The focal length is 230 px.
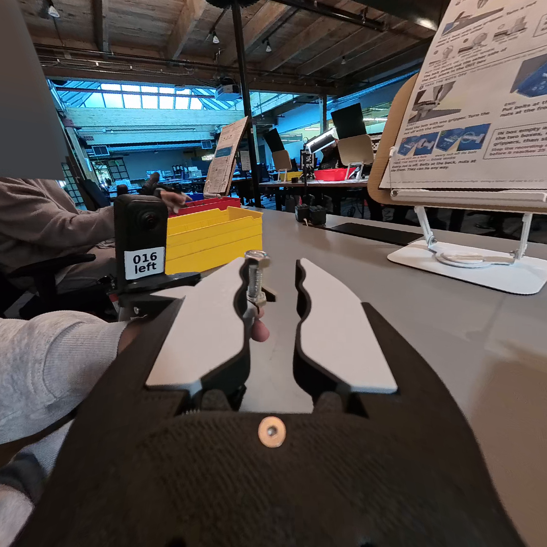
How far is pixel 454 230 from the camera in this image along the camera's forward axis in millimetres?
1838

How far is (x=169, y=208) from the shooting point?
0.912 metres

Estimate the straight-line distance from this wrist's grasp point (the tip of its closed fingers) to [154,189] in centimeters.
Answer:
92.1

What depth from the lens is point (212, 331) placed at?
0.080 metres

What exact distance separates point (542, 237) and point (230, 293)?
3.350 m

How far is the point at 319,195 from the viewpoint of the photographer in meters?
2.417

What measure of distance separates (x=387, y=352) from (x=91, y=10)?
5975mm

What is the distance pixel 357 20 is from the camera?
3981 millimetres

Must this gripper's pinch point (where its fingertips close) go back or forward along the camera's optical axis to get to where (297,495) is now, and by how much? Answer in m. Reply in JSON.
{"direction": "back", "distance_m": 0.104}

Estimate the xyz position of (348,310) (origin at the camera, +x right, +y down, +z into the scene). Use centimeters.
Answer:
(2.9, 1.5, 9.0)

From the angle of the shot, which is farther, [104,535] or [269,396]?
[269,396]

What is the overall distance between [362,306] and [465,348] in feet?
0.836

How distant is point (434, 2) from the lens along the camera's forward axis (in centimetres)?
307.6

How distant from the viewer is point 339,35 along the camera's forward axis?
192.24 inches

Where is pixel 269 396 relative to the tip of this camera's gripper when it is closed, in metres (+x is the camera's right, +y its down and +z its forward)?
(-0.004, 0.131, 0.085)

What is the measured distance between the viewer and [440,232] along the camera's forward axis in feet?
2.028

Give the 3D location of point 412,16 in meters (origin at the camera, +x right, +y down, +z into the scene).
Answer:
(1.810, -3.343, 2.990)

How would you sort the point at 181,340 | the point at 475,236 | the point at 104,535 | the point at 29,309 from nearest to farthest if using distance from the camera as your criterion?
1. the point at 104,535
2. the point at 181,340
3. the point at 475,236
4. the point at 29,309

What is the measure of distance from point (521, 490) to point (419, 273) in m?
0.327

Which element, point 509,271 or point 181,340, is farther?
point 509,271

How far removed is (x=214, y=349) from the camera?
7.3cm

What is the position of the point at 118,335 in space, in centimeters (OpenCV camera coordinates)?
(-15.3, 6.1, 22.7)

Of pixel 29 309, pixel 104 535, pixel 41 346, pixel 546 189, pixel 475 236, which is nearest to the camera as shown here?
pixel 104 535

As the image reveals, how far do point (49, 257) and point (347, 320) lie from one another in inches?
42.40

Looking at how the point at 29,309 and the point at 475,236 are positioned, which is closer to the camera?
the point at 475,236

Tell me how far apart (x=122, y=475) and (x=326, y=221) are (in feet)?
2.870

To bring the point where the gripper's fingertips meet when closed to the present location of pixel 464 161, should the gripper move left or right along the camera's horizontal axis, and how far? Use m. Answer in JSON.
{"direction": "right", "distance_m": 0.287}
